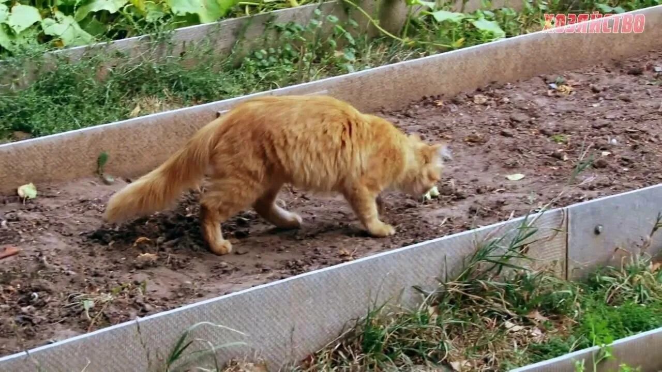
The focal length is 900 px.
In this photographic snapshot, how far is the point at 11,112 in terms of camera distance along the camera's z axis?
253 inches

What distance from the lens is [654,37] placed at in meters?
8.37

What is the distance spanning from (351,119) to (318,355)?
5.06 feet

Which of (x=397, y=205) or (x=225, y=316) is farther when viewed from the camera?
(x=397, y=205)

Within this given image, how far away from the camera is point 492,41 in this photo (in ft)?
25.7

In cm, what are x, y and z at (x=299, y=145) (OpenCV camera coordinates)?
(-18, -23, 518)

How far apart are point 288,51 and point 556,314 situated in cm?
377

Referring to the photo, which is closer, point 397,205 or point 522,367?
point 522,367

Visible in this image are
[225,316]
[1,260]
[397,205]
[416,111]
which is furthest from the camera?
[416,111]

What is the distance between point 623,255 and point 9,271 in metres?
3.52

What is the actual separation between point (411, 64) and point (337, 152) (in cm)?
216

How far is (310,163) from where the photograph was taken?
5215mm

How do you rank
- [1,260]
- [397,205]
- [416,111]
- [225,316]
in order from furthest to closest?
[416,111], [397,205], [1,260], [225,316]

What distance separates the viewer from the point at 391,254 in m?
4.62

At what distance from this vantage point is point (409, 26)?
332 inches

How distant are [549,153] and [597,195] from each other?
78 cm

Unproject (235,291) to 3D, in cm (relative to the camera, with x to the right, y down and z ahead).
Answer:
(-51, 56, 478)

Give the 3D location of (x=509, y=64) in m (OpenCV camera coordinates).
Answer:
(1.52, -1.04, 7.68)

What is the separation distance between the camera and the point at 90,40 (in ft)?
24.4

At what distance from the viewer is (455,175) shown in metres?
6.29

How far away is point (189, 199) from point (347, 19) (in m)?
2.99

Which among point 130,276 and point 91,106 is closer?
point 130,276

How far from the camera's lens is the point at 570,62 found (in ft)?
26.2
